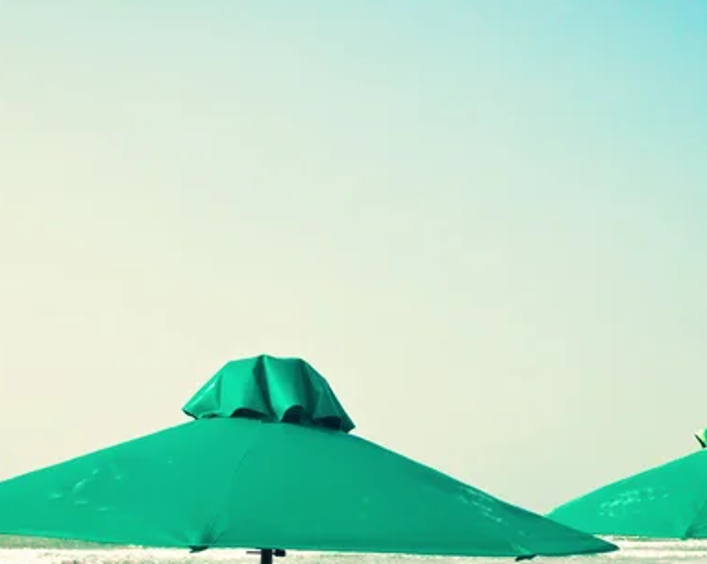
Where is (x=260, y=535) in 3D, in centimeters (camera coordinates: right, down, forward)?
(-28, 77, 428)

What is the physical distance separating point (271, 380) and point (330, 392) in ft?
0.82

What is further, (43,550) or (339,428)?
(43,550)

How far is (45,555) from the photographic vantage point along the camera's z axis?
162ft

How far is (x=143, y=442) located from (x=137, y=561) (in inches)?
1723

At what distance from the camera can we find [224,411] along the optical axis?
499 cm

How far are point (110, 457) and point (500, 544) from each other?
4.47ft

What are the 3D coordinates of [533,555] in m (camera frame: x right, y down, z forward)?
(0.58, 0.88, 4.54)

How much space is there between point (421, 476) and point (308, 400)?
48cm

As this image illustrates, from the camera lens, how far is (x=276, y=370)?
5.09 metres

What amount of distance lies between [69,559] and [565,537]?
44.7m

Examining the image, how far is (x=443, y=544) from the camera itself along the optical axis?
177 inches

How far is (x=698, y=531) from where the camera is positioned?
6.92m

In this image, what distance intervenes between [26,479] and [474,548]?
62.1 inches

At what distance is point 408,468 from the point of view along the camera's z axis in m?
5.04

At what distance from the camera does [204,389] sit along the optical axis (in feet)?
16.8

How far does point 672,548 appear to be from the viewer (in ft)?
213

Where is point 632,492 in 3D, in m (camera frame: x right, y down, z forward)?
(1.50, 1.14, 7.66)

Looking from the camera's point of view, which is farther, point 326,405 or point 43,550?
point 43,550

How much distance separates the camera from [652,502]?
24.3ft
